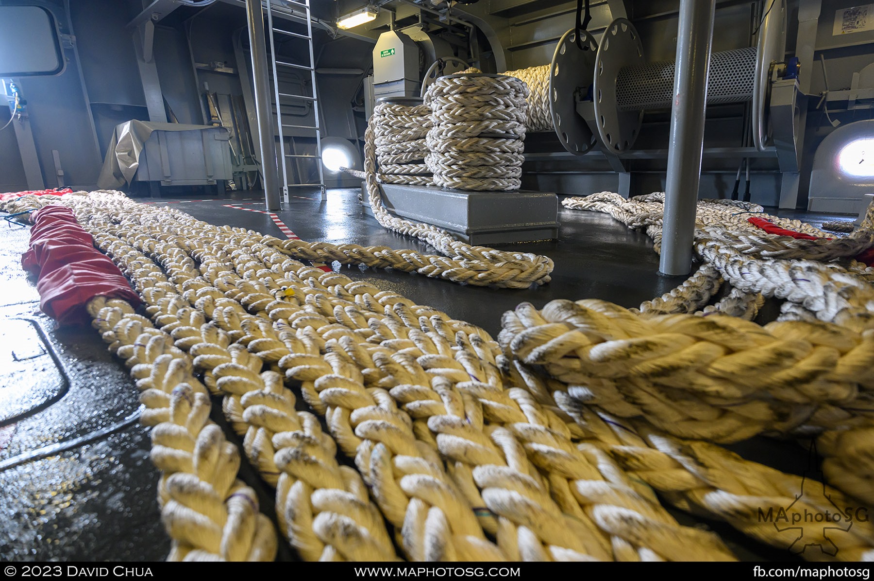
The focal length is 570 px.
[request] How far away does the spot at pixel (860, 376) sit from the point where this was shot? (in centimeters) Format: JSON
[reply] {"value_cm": 96}
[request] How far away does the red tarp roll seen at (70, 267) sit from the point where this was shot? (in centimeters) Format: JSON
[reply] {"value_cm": 183}
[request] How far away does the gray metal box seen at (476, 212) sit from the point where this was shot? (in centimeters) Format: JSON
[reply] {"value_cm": 262}
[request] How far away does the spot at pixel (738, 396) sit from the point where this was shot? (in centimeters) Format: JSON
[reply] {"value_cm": 101}
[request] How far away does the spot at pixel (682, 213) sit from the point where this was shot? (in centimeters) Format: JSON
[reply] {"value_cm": 204}
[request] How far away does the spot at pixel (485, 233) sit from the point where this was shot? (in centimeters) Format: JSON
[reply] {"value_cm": 266}
